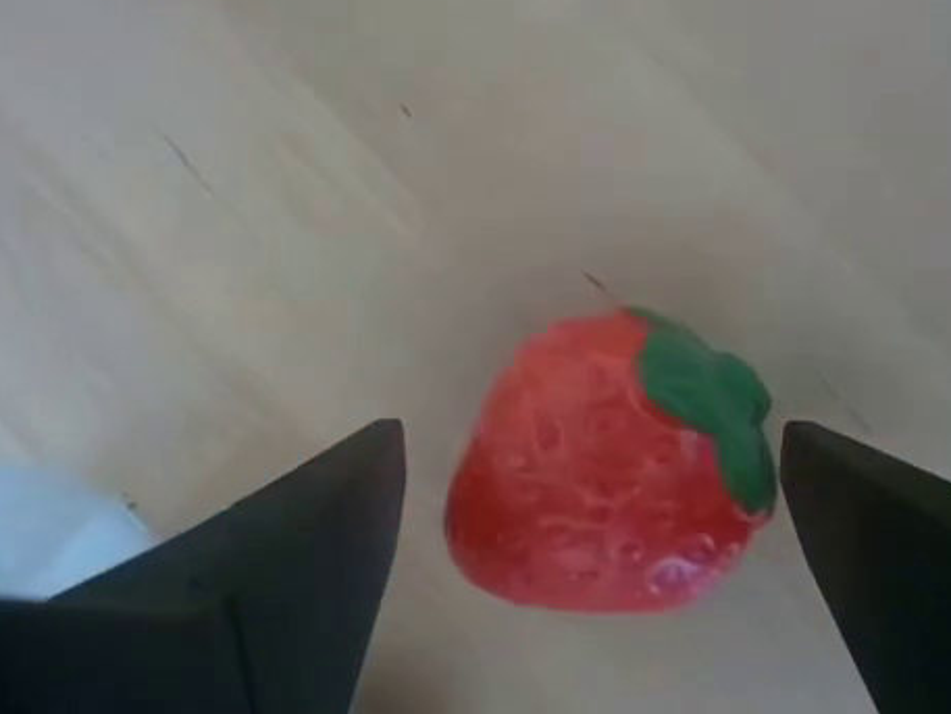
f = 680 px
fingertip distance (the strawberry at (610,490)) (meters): 0.019
